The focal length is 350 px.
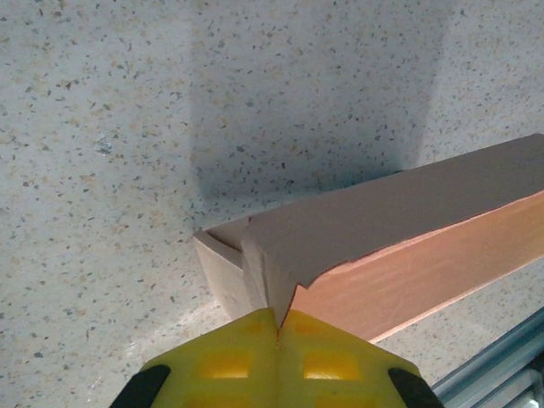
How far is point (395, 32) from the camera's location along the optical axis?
0.227 metres

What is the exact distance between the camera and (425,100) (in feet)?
0.807

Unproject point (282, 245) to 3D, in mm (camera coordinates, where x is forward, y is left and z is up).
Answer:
(99, -3, -12)

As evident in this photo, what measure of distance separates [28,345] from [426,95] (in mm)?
290

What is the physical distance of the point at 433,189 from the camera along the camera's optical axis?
0.426 ft

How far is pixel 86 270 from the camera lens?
18.6 cm

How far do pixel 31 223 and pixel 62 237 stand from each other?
0.016 meters

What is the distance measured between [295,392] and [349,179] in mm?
192

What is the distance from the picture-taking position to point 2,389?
18.3 cm

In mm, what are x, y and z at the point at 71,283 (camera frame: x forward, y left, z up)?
(185, 107, -42)

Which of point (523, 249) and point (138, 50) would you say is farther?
point (138, 50)

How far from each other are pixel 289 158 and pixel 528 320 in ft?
1.022

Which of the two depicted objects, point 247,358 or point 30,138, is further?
point 30,138

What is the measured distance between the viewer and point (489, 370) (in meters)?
0.336

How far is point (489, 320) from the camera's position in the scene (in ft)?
1.049

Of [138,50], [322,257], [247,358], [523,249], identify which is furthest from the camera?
[138,50]

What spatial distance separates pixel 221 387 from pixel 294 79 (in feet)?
0.606

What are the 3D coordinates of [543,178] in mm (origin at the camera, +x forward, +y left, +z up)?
(134, -106, 10)

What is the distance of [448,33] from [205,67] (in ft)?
0.581

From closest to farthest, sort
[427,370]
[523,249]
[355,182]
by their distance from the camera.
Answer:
[523,249] → [355,182] → [427,370]

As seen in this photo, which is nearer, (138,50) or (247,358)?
(247,358)

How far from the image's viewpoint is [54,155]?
0.171 m

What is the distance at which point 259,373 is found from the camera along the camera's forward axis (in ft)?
0.202
